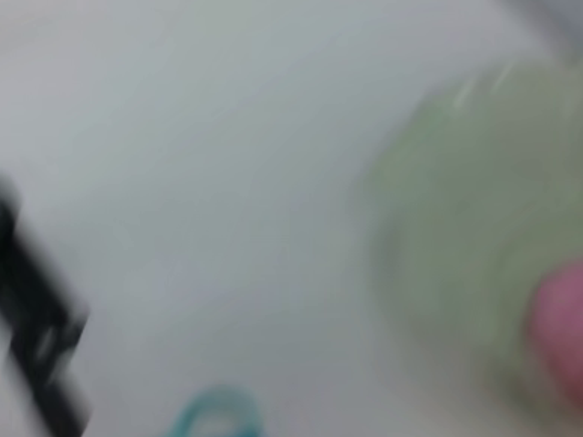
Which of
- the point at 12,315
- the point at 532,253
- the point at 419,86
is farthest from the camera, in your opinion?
the point at 419,86

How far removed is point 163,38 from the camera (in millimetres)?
574

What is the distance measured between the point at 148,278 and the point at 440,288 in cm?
13.9

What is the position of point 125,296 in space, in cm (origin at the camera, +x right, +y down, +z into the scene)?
(-7.8, 3.7, 43.1)

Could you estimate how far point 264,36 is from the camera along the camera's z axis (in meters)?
0.578

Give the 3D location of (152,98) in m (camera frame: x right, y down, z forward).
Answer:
(-0.082, -0.071, 0.533)

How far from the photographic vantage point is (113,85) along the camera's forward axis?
540 millimetres

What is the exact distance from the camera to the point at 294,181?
1.601 feet

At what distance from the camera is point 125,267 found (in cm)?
44.4

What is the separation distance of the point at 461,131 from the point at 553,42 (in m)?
0.165

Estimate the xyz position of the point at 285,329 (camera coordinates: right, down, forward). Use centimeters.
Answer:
(-0.3, 5.1, 42.1)

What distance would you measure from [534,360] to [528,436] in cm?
3.7

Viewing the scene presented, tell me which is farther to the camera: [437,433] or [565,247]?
[565,247]

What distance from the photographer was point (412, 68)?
559 millimetres

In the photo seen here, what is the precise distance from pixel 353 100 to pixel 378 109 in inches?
0.65

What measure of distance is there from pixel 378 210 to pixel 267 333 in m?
0.098

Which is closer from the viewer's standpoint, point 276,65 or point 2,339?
point 2,339

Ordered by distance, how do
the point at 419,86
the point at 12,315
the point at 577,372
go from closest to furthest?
the point at 12,315
the point at 577,372
the point at 419,86

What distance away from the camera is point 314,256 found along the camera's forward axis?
1.483 feet

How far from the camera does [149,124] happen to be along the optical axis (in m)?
0.516

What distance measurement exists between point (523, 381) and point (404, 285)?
0.247 feet

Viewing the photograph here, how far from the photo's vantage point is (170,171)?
49.1 centimetres

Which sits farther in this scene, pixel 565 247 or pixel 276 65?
pixel 276 65
